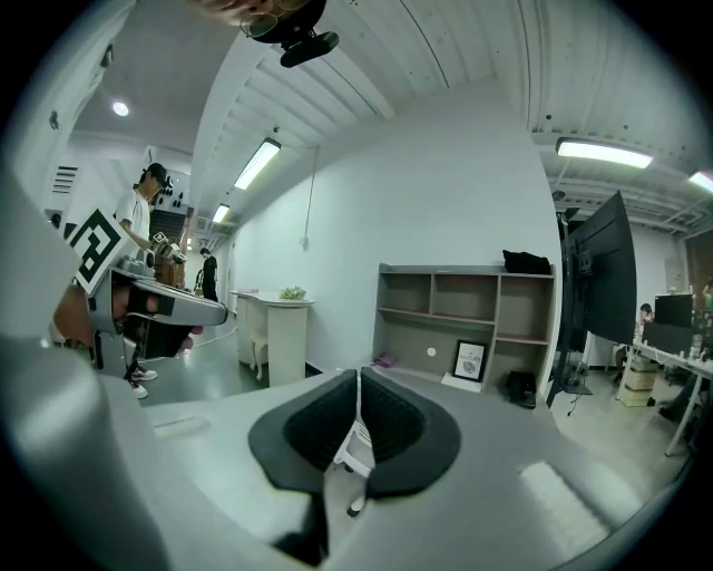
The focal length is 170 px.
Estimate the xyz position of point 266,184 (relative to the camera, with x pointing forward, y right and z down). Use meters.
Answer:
(2.622, -1.657, -1.882)

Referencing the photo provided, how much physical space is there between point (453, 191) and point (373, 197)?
58.4cm

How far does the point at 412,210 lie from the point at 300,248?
4.077ft

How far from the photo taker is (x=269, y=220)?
241.0 cm

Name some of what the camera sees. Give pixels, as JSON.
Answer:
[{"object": "white chair", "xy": [354, 443]}]

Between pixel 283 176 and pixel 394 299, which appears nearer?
pixel 394 299

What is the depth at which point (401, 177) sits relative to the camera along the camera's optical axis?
1058 mm

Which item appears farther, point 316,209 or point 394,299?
point 316,209

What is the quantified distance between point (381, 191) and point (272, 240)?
1.790 m

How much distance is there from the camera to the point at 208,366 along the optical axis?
1.291m

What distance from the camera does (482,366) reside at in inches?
27.15

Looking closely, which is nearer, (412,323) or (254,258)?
(412,323)

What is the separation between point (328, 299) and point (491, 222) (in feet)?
4.216

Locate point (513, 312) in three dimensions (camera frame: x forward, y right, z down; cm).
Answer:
(64.3, 76.2, 12.8)

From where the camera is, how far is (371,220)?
1.204 m

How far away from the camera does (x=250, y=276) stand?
2788mm

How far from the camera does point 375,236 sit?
1.173 meters

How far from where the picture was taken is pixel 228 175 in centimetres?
215.7
